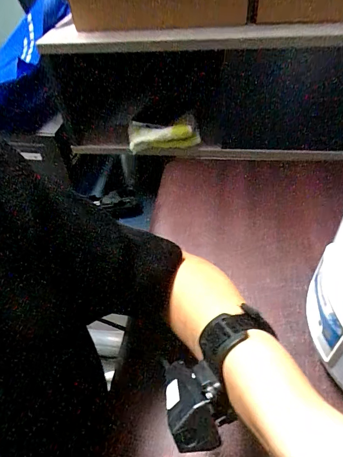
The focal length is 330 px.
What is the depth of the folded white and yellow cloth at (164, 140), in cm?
61.3
